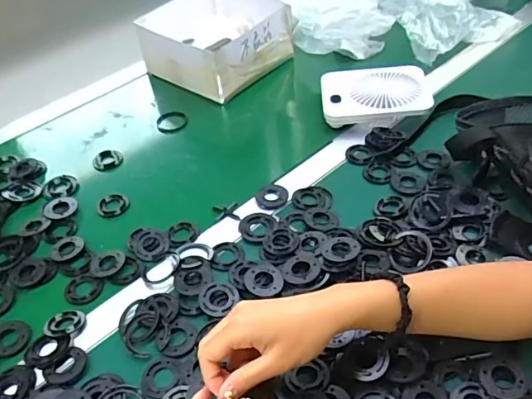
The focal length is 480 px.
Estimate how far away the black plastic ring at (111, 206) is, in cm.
66.5
